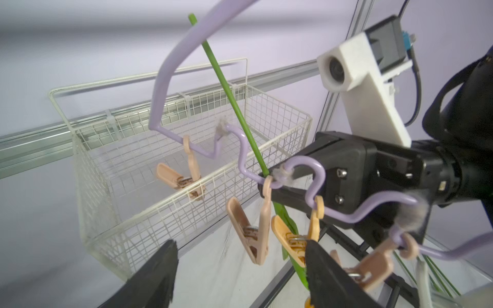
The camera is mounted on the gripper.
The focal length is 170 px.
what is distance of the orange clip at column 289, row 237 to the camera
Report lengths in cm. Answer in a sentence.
Its depth is about 14.1 cm.
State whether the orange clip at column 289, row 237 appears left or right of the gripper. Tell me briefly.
My answer: right.
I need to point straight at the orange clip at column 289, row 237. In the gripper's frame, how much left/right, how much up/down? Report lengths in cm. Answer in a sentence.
Move the gripper 3.8 cm to the right and 3.3 cm down.
